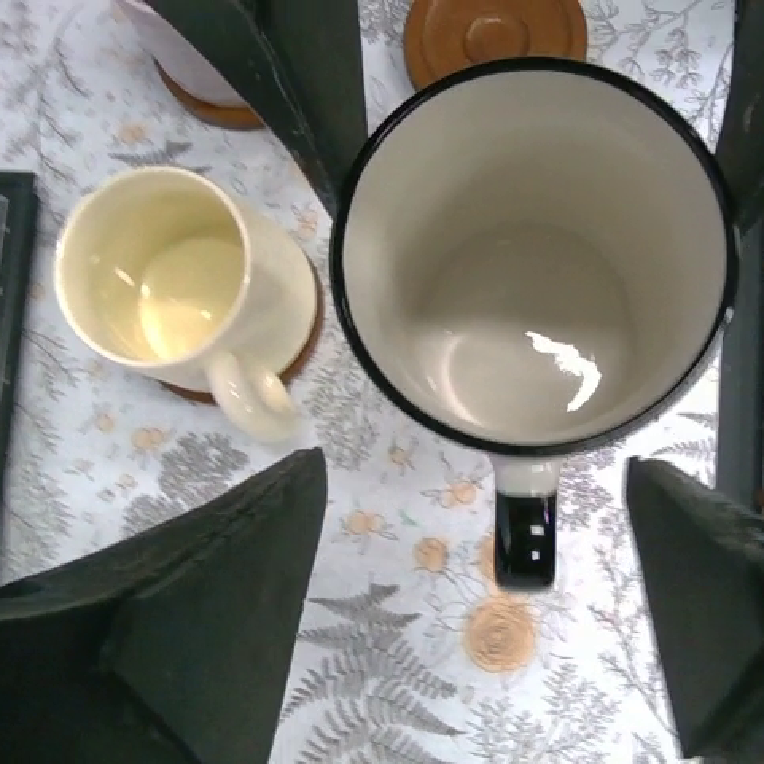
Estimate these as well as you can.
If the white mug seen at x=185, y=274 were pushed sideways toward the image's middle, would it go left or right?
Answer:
right
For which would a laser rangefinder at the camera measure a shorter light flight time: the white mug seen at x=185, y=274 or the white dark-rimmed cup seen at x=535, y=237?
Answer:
the white dark-rimmed cup
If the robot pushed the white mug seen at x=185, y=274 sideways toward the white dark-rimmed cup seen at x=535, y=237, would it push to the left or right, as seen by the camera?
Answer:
right
